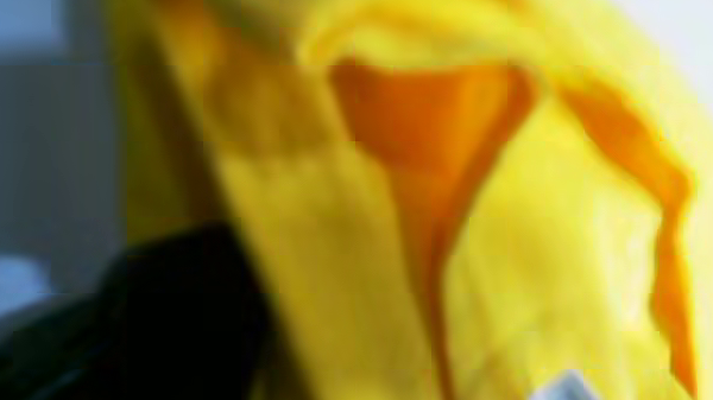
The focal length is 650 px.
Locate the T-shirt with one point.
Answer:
(484, 229)

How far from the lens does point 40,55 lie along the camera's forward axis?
0.130m

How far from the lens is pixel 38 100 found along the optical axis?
12.9 cm

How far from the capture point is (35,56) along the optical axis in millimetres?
130

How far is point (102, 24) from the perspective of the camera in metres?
0.136

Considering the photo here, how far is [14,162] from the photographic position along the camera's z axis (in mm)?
124

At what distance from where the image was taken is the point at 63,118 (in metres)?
0.130

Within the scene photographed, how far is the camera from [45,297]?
0.397 ft

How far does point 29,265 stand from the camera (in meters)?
0.121
